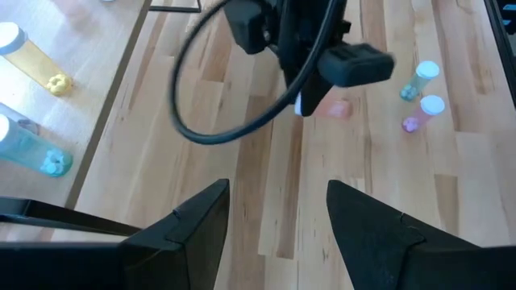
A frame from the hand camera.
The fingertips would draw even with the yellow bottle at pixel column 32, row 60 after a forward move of 12.1 cm.
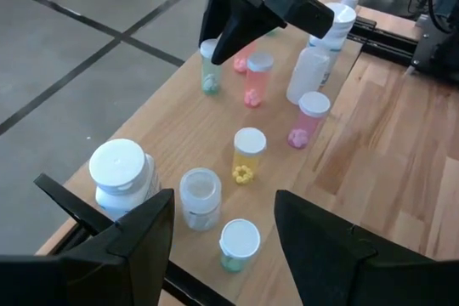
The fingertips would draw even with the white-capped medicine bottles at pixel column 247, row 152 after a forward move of 11.4 cm.
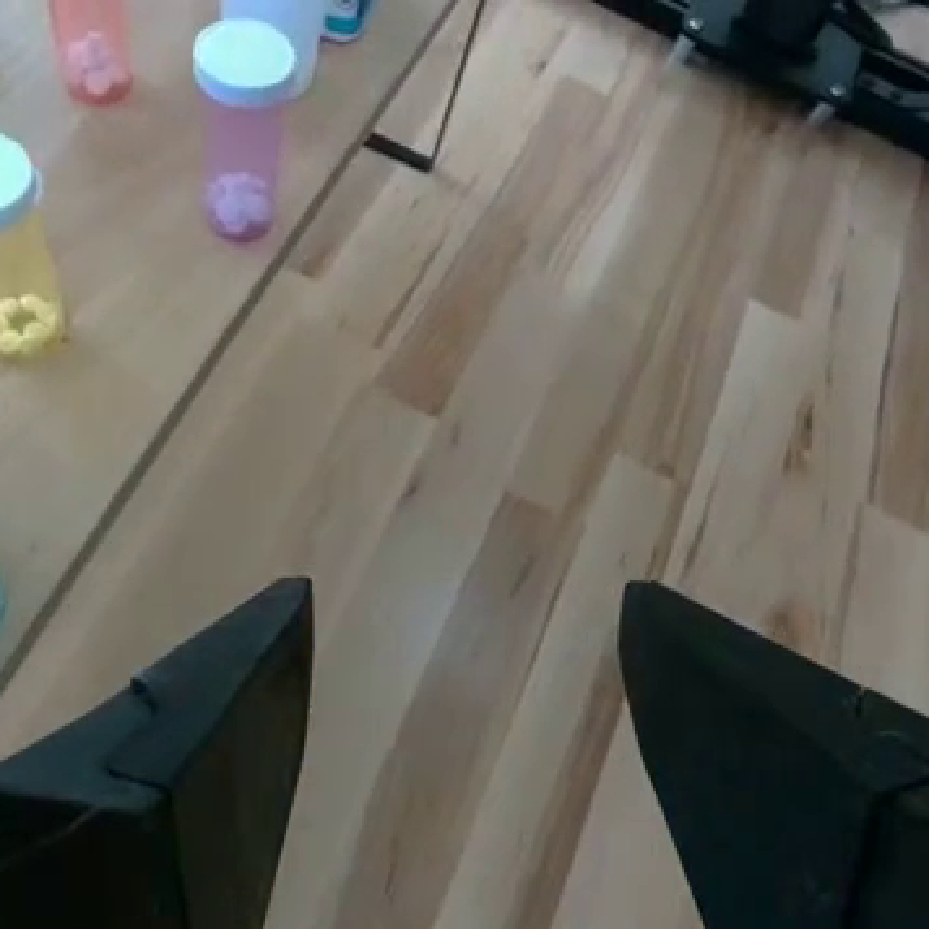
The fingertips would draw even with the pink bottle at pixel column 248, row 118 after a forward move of 14.9 cm.
